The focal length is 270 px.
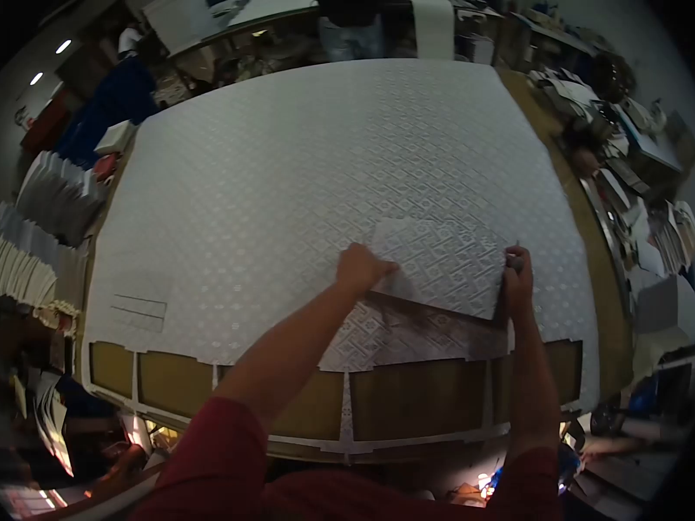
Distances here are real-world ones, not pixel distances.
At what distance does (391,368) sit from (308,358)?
0.209 metres

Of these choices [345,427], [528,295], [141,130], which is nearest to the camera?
[528,295]

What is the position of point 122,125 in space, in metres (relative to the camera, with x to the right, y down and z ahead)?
(-1.065, -0.650, 0.807)

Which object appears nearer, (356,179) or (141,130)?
(356,179)

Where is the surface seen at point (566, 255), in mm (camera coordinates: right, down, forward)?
(528, -8, 479)

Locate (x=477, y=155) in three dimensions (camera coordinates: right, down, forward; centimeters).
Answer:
(34.4, -26.9, 59.9)

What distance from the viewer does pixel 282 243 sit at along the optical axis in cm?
56.8

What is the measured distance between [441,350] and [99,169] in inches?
58.02

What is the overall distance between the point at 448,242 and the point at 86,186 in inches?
49.71

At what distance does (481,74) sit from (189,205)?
1.110m

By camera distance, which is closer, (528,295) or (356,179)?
(528,295)

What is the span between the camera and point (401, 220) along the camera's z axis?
54.1 centimetres

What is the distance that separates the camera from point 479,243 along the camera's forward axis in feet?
1.547

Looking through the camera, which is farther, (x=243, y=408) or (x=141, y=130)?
(x=141, y=130)

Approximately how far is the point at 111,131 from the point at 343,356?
4.709ft

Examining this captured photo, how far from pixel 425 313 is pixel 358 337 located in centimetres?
13.5

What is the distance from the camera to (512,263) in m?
0.435

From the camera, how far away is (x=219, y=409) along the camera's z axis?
20.8 centimetres

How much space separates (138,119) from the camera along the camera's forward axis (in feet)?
5.884

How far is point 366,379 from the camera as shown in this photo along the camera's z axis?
0.461m

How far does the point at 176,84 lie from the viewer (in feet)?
9.457

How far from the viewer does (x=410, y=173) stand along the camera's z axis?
1.949 feet

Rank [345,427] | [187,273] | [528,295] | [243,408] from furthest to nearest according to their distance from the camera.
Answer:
[187,273], [345,427], [528,295], [243,408]
